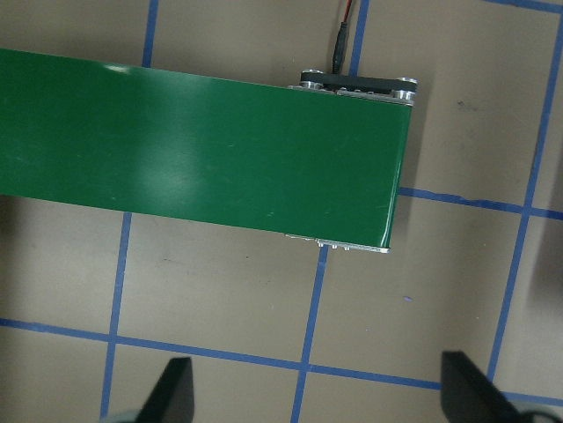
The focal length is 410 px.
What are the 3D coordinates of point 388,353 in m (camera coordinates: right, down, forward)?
(0.131, 0.180, 0.514)

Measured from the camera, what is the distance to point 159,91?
405 millimetres

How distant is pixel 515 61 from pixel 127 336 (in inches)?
22.48

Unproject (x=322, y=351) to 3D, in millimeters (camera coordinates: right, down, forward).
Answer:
(47, 176, 513)

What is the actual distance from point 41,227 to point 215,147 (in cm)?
25.2

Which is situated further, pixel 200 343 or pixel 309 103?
pixel 200 343

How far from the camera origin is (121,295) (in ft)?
1.646

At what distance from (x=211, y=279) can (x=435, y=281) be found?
0.276 metres

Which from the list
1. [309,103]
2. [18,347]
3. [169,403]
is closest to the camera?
[169,403]

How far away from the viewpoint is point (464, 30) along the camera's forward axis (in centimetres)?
46.7

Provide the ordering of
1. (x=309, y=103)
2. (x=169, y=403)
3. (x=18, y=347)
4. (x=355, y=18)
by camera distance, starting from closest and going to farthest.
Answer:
(x=169, y=403) < (x=309, y=103) < (x=355, y=18) < (x=18, y=347)

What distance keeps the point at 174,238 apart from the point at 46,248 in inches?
6.17

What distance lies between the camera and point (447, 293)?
0.506m

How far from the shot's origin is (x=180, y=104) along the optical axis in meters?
0.407

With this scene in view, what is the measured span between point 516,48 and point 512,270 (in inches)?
10.46

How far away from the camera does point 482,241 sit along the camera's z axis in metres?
0.498

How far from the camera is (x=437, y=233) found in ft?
1.628

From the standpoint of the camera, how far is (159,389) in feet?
0.395

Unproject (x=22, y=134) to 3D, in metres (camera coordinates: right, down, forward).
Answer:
(-0.264, -0.077, 0.407)

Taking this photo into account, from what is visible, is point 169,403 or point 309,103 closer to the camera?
point 169,403

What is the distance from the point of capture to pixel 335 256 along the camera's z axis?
1.634ft

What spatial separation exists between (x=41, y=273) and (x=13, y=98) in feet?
0.698
